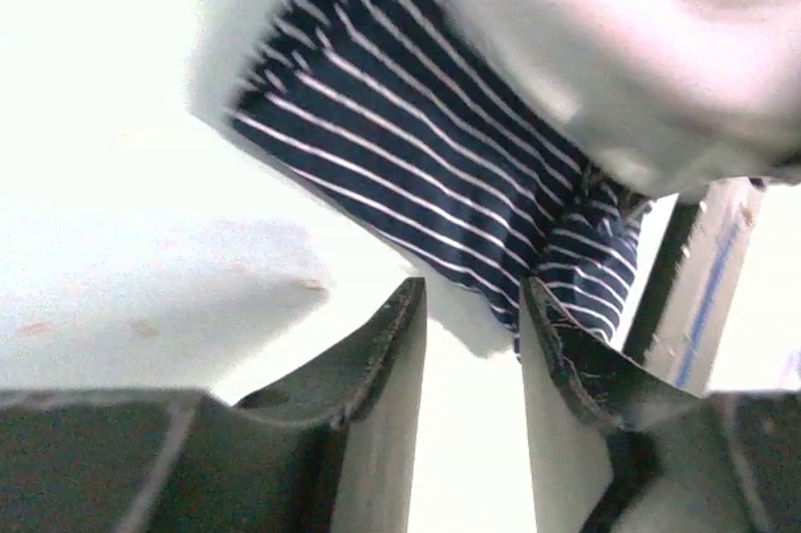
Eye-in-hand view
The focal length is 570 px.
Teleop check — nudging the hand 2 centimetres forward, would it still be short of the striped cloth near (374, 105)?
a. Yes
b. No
a. Yes

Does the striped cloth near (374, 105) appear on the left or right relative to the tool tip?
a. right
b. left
b. left

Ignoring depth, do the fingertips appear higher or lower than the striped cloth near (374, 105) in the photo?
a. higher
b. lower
b. lower

